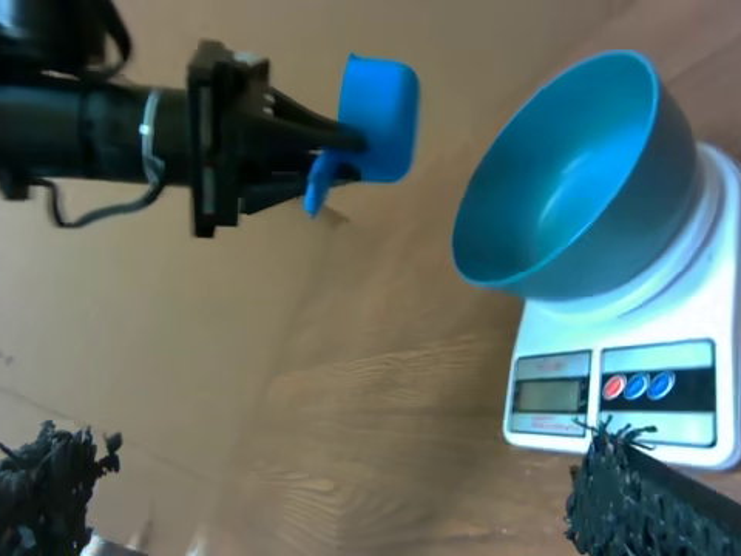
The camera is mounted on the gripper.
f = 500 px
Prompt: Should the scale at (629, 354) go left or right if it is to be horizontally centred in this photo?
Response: Left

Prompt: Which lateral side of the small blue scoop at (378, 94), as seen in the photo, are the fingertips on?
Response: Left

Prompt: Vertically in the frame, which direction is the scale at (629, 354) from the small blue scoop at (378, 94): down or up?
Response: Down

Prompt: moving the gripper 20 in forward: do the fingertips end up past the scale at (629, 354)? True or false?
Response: True

